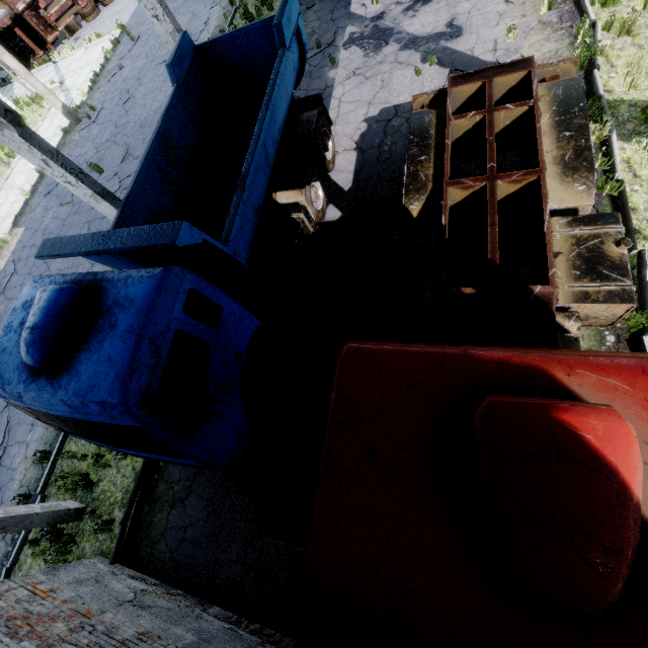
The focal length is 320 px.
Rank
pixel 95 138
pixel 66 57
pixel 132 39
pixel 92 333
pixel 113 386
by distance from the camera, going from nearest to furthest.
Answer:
pixel 113 386
pixel 92 333
pixel 95 138
pixel 132 39
pixel 66 57

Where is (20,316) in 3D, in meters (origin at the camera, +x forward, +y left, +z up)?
(4.37, 4.09, 0.10)

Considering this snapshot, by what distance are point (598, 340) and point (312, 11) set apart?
14.7 meters

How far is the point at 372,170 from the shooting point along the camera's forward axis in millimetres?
8180

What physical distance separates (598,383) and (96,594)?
25.3ft

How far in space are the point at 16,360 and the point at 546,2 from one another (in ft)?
43.1

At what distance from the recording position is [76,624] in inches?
183

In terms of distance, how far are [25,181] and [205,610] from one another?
65.0 ft

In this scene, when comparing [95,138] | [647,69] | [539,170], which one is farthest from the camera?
[95,138]

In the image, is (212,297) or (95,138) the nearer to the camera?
(212,297)

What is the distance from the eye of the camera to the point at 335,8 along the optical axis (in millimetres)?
11641

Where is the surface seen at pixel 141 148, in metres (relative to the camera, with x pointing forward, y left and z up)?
(12.78, 7.21, 6.93)

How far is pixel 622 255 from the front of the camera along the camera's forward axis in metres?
4.18

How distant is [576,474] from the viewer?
159 cm

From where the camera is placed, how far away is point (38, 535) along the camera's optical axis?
7594 millimetres

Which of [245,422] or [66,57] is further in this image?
[66,57]

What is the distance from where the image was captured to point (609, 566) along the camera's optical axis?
4.79ft

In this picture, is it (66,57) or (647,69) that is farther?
(66,57)

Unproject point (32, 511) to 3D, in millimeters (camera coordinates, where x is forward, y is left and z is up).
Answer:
(6516, 5854, -3777)

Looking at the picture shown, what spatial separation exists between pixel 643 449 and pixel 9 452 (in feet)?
42.8

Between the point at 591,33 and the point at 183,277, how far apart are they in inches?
413

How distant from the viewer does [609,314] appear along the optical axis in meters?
4.34

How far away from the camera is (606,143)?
574 centimetres
